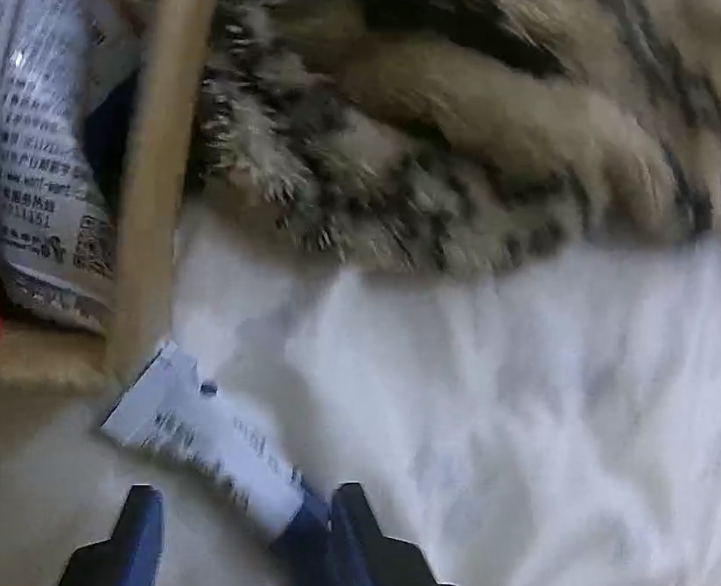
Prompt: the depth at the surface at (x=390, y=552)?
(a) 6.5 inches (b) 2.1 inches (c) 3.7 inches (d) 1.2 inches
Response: c

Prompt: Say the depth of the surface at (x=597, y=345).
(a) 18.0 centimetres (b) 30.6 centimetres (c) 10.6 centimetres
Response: a

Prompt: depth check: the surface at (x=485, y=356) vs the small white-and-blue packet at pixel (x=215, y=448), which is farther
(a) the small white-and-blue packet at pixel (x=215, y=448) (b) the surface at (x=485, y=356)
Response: b

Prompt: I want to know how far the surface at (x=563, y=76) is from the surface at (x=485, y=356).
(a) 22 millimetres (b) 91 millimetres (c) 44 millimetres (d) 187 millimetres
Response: b

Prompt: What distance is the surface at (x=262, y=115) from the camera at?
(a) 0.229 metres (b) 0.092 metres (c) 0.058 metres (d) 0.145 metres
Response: d

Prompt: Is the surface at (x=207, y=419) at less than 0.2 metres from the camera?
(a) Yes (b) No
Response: a

